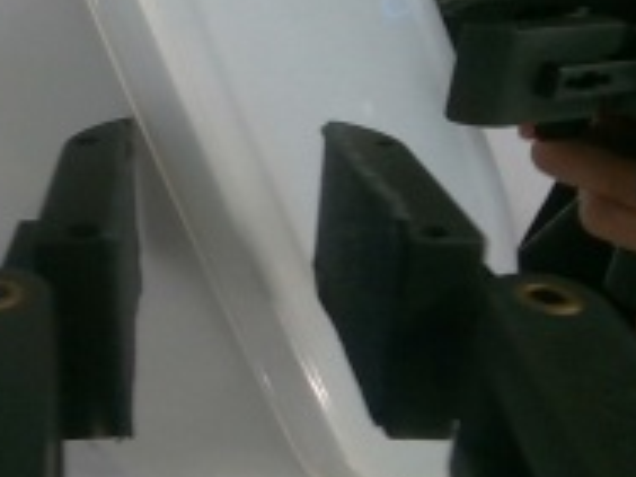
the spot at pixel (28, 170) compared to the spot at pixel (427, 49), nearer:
The spot at pixel (28, 170)
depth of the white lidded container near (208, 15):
101 mm
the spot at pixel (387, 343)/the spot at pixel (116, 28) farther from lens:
The spot at pixel (116, 28)
